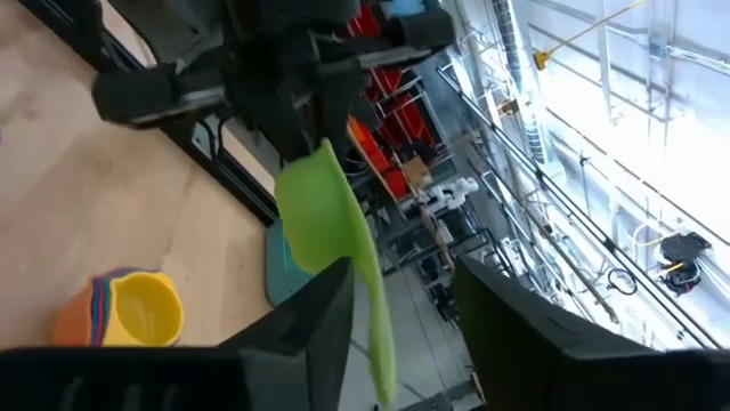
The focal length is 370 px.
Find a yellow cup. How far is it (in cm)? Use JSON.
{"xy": [145, 306], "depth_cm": 30.5}
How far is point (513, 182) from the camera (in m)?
5.039
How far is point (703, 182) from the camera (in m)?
2.961
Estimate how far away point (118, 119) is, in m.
0.157
